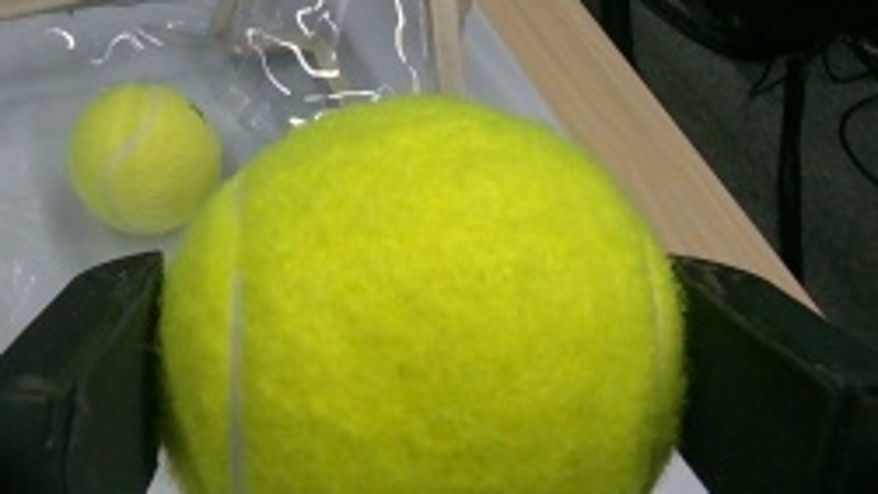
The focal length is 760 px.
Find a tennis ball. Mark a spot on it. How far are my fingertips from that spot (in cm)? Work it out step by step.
Where the fingertips would meet: pixel (408, 303), depth ≈ 11.2 cm
Tennis ball: pixel (425, 320), depth ≈ 7.2 cm
Ahead = object depth - fingertip depth = 7.2 - 11.2 = -4.0 cm
Right of the fingertips ≈ -0.2 cm
Down from the fingertips ≈ -0.1 cm
Straight-line distance = √(ahead² + right² + down²) = √((-4.0)² + (-0.2)² + (-0.1)²) = 4.0 cm
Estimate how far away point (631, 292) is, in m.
0.079
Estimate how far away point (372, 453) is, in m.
0.072
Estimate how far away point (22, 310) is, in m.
0.336
